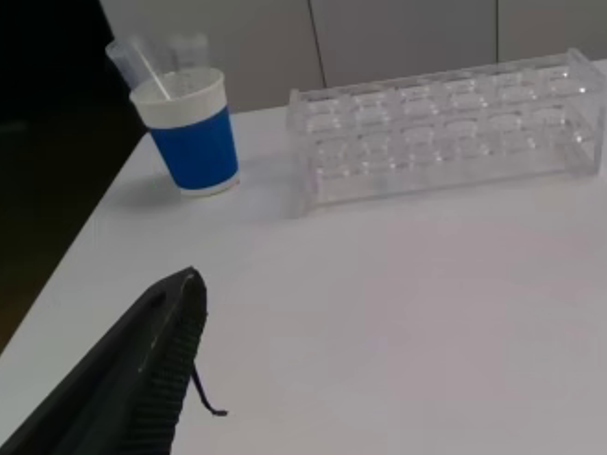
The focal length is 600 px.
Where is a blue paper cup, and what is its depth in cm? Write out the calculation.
Pixel: (189, 122)
Edge pixels: (174, 75), (196, 196)
Apparent size = sqrt((196 - 174)^2 + (196 - 75)^2) = 123 px
Physical size ≈ 10.1 cm
Depth = focal length * physical size / apparent size = 600 * 10.1 / 123 = 49.3 cm
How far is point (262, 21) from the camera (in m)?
1.233
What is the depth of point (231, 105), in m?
1.324
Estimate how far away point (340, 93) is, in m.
0.487
